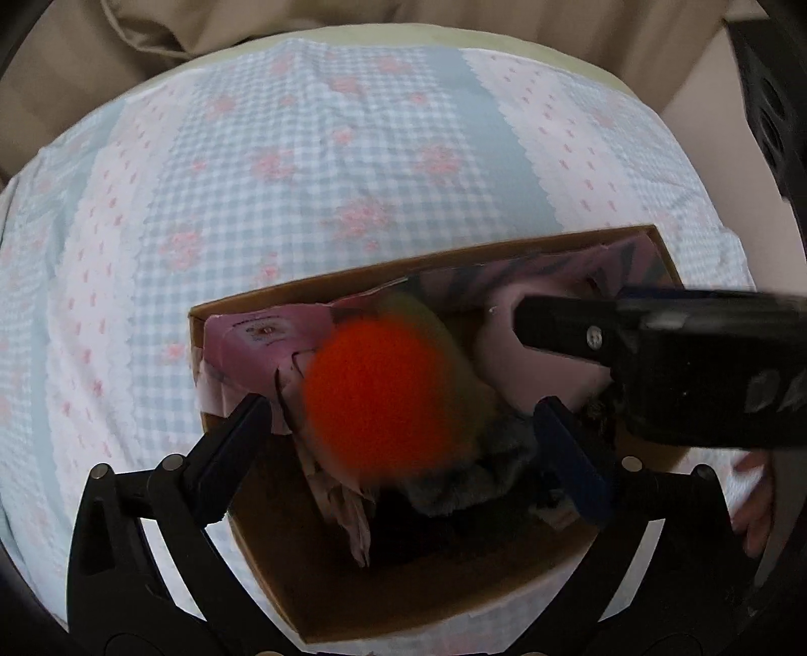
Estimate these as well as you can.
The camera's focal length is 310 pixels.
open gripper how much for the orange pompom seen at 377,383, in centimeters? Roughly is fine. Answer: 7 cm
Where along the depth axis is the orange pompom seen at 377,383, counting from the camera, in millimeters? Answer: 130 mm
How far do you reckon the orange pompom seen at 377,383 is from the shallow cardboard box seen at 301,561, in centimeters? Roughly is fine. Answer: 11 cm
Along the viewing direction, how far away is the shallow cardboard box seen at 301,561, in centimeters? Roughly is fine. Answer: 12 cm
